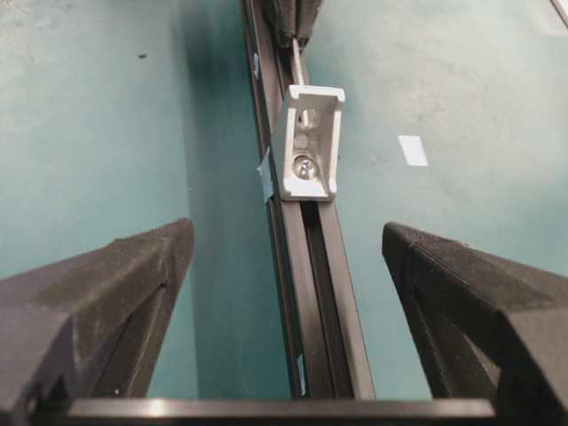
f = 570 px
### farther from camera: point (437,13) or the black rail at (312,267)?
Point (437,13)

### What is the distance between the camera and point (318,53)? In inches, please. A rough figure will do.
11 in

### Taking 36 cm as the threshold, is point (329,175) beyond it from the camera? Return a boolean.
False

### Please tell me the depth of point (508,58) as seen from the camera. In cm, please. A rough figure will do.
32 cm

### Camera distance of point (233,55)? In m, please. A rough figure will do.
0.28 m

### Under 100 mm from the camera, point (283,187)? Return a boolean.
False

